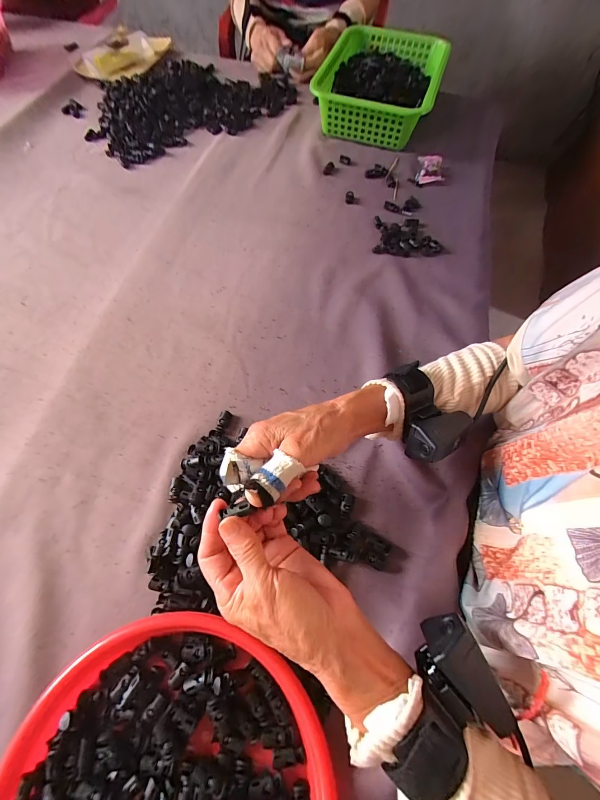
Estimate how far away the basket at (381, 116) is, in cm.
63.7
